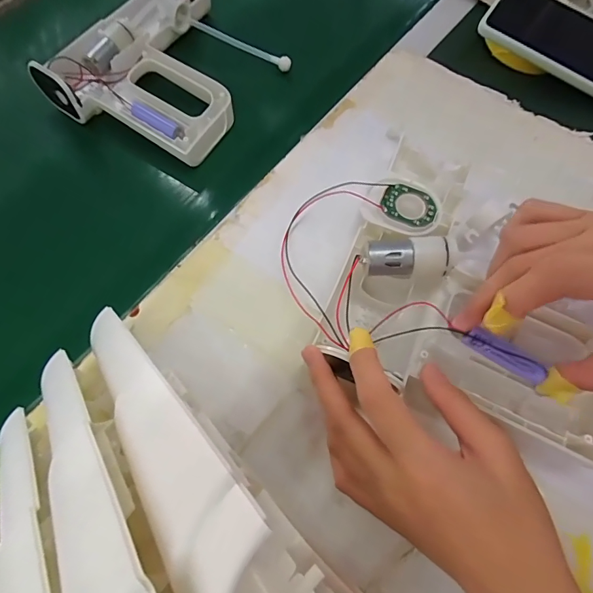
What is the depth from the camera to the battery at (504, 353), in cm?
22.9
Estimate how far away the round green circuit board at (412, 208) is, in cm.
29.1
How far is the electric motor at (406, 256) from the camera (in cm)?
26.5
